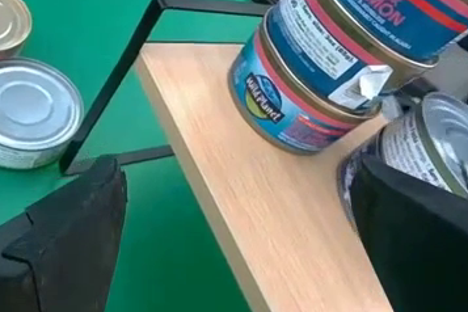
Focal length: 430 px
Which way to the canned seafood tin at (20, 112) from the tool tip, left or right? Left
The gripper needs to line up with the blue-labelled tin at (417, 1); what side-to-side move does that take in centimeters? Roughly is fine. Right by 8 centimetres
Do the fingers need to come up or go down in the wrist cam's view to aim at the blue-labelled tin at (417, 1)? Up
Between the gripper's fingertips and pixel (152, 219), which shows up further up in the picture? The gripper's fingertips
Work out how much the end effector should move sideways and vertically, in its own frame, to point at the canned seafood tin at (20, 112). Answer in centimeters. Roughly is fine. Left by 14 centimetres, down by 6 centimetres
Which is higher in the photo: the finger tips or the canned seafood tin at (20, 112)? The canned seafood tin at (20, 112)
